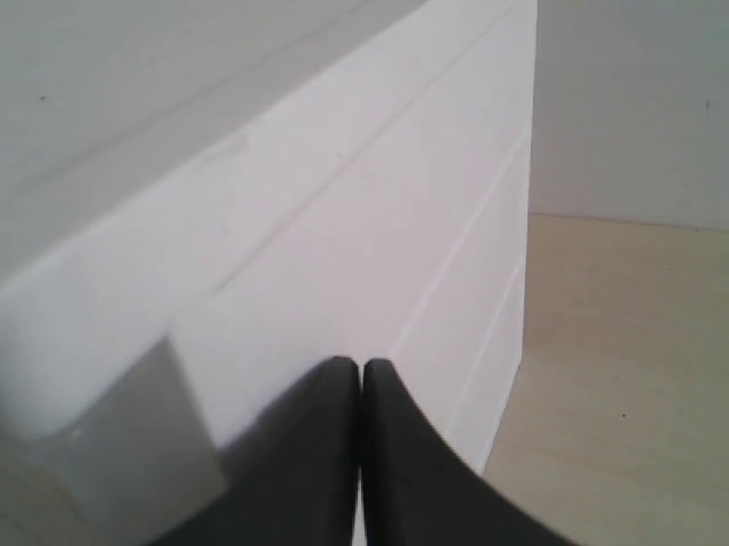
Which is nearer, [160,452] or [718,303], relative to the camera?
[160,452]

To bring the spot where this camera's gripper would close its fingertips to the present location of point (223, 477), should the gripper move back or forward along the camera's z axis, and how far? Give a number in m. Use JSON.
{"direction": "back", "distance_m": 0.032}

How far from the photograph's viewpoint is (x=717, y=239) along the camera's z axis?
0.410m

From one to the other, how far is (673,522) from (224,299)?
0.251m

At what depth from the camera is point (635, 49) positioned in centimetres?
37.7

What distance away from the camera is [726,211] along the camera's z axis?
16.16 inches

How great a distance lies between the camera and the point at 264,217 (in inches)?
3.53

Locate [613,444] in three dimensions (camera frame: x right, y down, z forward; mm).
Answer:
(125, 96, 284)

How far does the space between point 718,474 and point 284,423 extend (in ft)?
0.821

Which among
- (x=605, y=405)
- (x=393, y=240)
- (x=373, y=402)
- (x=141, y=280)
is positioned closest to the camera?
(x=141, y=280)

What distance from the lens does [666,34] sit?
364 mm

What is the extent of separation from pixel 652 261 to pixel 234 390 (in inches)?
15.20

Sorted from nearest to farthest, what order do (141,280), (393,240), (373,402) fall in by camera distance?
(141,280)
(373,402)
(393,240)

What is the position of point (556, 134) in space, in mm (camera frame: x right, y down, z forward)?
(149, -91, 436)

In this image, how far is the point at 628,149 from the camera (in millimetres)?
417

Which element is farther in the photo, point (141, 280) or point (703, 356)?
point (703, 356)

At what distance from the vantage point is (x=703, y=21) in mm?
351

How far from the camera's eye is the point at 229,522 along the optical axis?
62mm

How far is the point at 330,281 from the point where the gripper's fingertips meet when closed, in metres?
0.028

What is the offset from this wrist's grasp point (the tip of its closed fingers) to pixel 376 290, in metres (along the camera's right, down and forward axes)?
(0.004, -0.023, 0.011)

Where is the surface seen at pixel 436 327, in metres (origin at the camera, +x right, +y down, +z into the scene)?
(0.023, 0.023, 0.176)

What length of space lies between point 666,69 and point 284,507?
40.4cm

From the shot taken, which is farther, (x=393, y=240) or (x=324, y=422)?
(x=393, y=240)

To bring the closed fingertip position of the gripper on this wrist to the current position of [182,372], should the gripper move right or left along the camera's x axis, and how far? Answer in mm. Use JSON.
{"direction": "left", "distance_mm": 24}

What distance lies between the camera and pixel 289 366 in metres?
0.101

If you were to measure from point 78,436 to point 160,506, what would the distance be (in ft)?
0.061

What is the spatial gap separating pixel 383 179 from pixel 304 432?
62 mm
